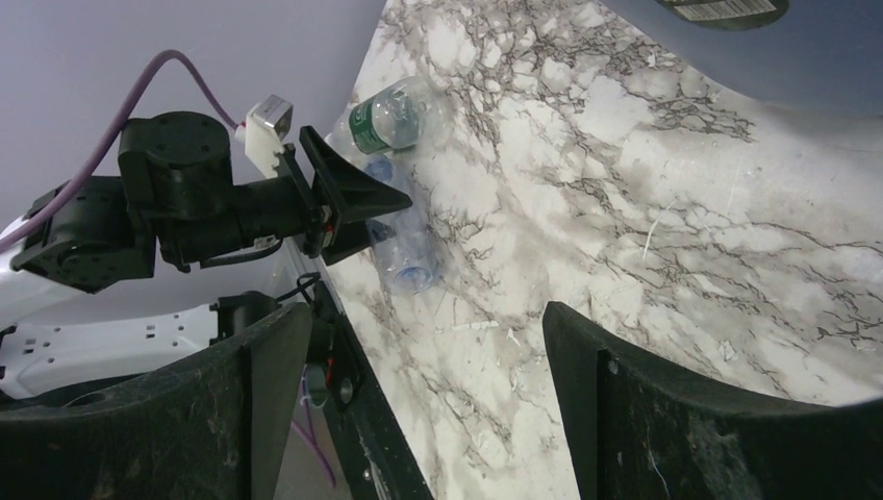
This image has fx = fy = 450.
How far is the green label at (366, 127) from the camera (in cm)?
49.6
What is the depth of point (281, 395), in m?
0.122
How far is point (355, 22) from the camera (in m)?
0.673
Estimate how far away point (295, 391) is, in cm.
13.5
